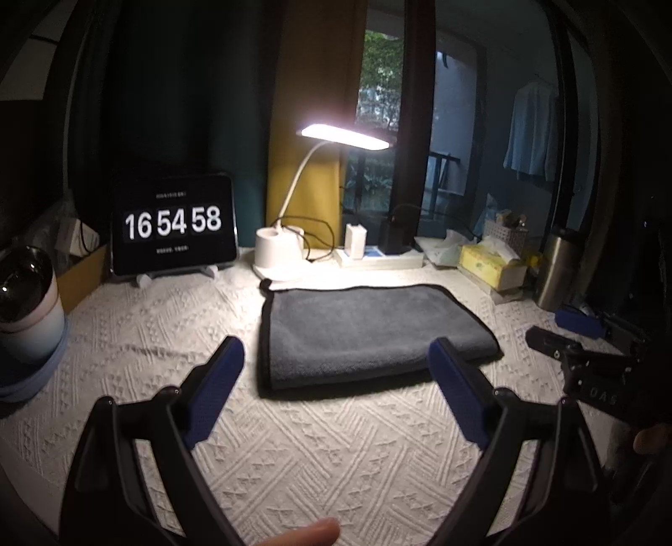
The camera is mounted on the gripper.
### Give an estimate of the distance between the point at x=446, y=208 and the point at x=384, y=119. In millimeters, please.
Around 1831 mm, point to point.

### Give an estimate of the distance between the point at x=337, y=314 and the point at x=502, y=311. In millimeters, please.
Around 302 mm, point to point.

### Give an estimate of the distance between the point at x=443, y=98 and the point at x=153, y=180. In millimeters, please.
Around 2762 mm, point to point.

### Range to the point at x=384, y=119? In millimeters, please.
Close to 674 mm.

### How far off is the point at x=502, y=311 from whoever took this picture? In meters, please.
It's roughly 0.388 m from the lens.

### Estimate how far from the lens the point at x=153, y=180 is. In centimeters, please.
About 37.6 cm.

